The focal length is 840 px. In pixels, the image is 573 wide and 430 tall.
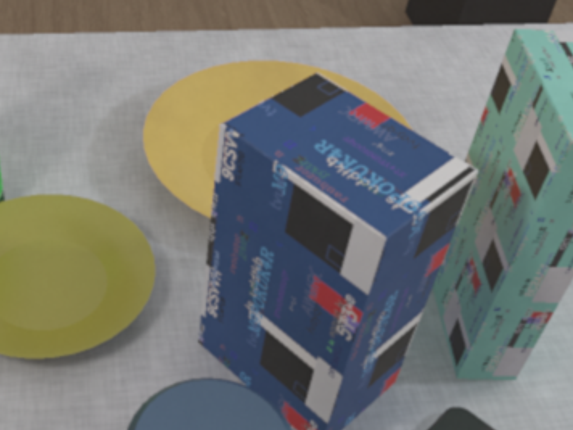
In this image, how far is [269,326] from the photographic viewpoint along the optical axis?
1.493ft

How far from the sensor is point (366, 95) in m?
0.701

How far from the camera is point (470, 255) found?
0.516m

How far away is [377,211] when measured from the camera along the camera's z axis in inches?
14.68

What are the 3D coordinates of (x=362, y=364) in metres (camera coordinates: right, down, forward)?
(0.040, 0.078, 0.445)

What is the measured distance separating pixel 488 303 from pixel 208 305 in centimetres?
15.8

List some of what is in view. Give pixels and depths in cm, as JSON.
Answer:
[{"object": "plate", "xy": [42, 276], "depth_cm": 53.7}, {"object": "box", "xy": [531, 198], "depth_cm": 43.9}]

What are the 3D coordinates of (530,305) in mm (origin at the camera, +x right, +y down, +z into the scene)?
(135, 50, 484)

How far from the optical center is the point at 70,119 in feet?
2.172

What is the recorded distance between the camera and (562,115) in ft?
1.365

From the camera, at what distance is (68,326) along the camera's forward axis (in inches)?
20.10

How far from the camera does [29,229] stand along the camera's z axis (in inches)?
22.02
